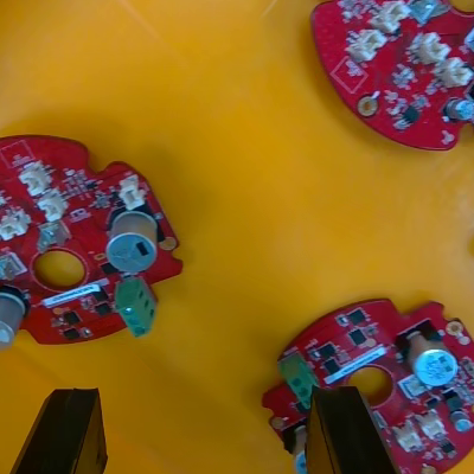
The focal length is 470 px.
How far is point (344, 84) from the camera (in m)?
0.14
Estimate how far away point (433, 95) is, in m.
0.15
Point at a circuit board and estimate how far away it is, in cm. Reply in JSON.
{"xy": [392, 40], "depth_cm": 14.3}
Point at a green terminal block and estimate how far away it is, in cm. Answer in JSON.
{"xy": [136, 303], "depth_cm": 17.0}
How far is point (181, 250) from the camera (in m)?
0.18
